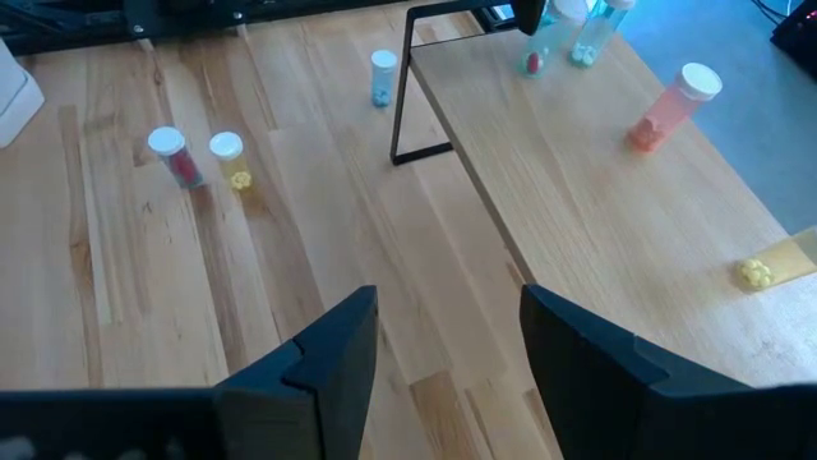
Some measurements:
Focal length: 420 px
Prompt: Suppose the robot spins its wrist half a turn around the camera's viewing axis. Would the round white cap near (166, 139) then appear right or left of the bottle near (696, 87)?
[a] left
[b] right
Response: [b] right

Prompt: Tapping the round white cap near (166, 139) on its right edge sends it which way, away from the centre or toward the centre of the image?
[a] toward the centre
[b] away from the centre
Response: [b] away from the centre

